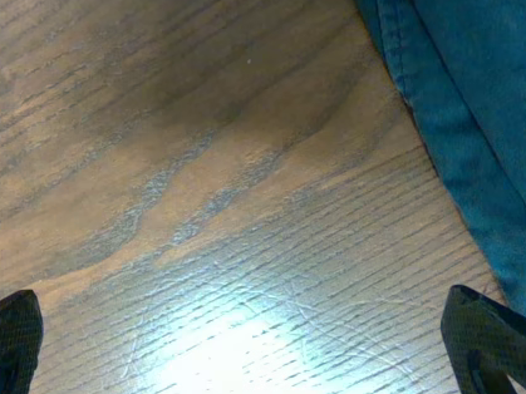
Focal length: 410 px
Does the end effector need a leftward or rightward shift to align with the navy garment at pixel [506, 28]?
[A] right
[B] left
A
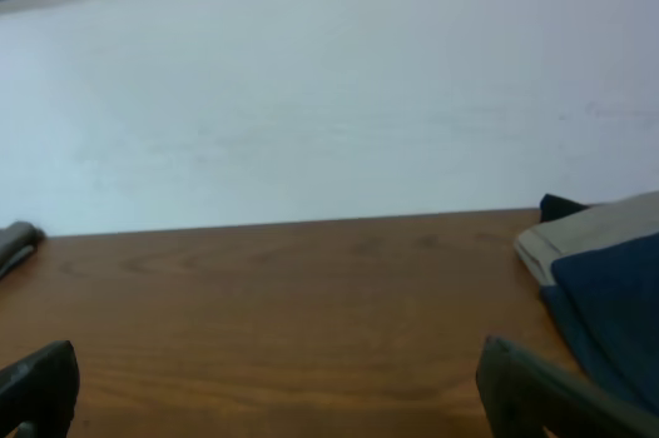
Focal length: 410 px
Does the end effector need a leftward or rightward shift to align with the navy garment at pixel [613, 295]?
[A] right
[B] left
A
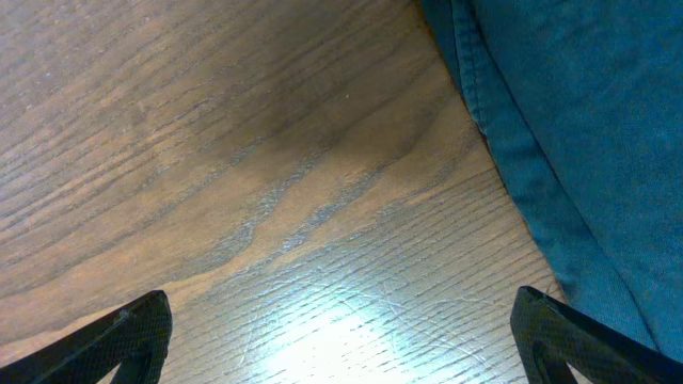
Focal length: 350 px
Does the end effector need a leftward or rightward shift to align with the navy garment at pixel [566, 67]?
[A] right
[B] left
A
